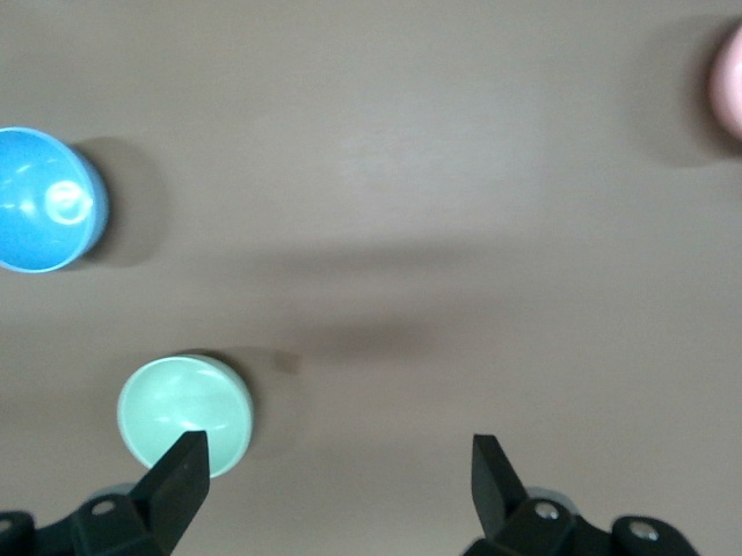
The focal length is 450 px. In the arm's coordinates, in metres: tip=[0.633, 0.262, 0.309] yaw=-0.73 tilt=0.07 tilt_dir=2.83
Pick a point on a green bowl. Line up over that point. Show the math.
Green bowl: at (179, 394)
Where the gripper would land: (379, 294)
Offset right in the image ≈ -0.214 m
Offset up in the image ≈ -0.104 m
Image right, in the arm's axes = (cos(yaw), sin(yaw)) = (cos(-0.73), sin(-0.73)) = (0.745, -0.667)
Image up, in the arm's axes = (-sin(yaw), cos(yaw)) = (0.667, 0.745)
Move = offset right × image right + offset up × image up = -0.214 × (0.745, -0.667) + (-0.104) × (0.667, 0.745) = (-0.229, 0.065) m
Target = tip + move = (0.633, 0.262) + (-0.229, 0.065) = (0.404, 0.327) m
Distance to move = √((-0.229)² + 0.065²) = 0.238 m
Lined up to begin with (within 0.02 m)? 0.238 ≥ 0.02, so no
